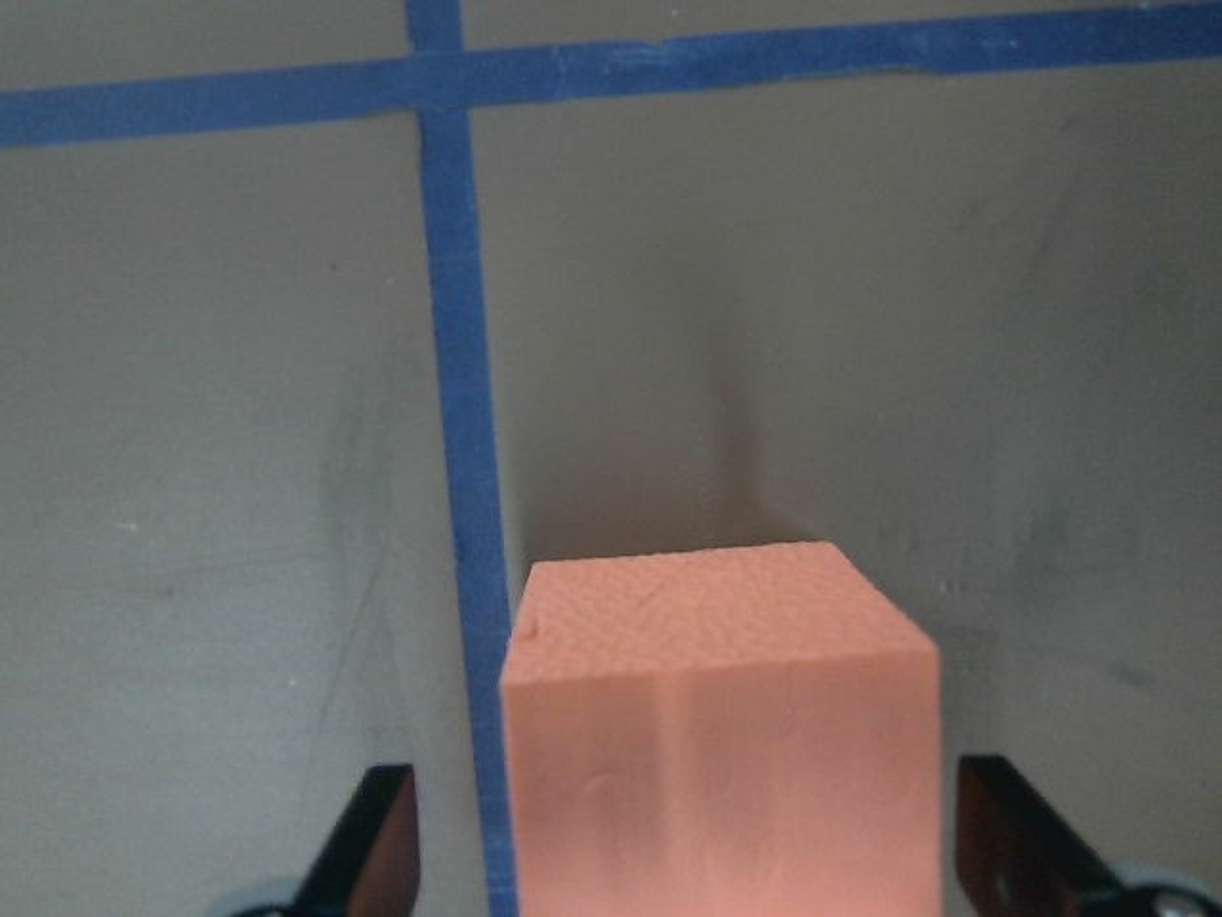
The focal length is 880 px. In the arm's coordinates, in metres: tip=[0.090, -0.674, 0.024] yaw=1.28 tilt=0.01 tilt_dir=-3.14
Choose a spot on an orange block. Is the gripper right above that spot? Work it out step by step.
Orange block: pixel (722, 711)
Where the gripper would land: (682, 784)
Gap right in the picture ≈ 0.003 m
Gap up in the picture ≈ 0.028 m
Picture right, in the arm's axes = (cos(yaw), sin(yaw)) = (cos(1.28), sin(1.28)) = (0.287, 0.958)
Picture up, in the arm's axes = (-sin(yaw), cos(yaw)) = (-0.958, 0.287)
Move = gap right * picture right + gap up * picture up = 0.003 * (0.287, 0.958) + 0.028 * (-0.958, 0.287) = (-0.026, 0.011) m
Goal = tip + move = (0.090, -0.674) + (-0.026, 0.011) = (0.064, -0.663) m
Distance to move = sqrt((-0.026)^2 + 0.011^2) = 0.028 m
Lined up (within 0.02 m)? 0.028 >= 0.02, so no
